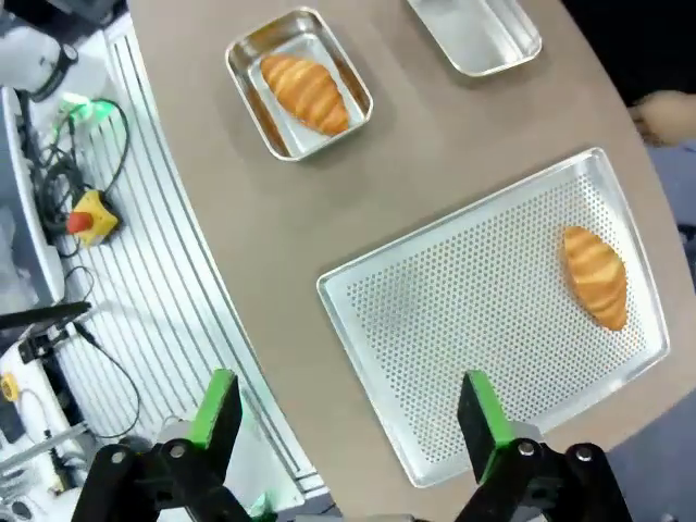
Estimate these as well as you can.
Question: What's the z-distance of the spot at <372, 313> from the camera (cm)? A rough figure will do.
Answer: 47 cm.

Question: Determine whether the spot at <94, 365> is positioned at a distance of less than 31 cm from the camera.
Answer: Nope.

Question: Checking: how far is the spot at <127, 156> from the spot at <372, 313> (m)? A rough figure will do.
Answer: 0.55 m.

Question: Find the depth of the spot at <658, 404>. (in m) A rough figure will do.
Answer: 0.42 m.

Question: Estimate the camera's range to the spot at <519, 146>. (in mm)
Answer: 440 mm.

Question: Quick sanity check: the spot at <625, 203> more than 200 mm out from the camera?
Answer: Yep.

